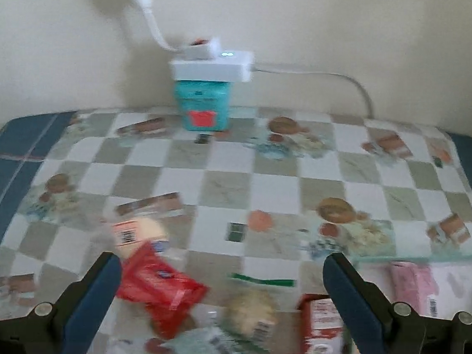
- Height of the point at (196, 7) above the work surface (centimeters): 18.6
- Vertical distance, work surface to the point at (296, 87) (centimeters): 4.7
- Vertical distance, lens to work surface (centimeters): 28.0
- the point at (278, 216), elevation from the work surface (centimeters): 0.0
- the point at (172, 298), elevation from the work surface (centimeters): 3.2
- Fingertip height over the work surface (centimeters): 15.6
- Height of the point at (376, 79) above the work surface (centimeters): 8.4
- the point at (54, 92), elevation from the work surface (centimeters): 5.6
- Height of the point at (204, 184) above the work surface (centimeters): 0.0
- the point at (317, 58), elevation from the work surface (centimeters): 10.6
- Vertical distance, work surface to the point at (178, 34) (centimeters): 14.3
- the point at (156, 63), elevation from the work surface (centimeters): 9.1
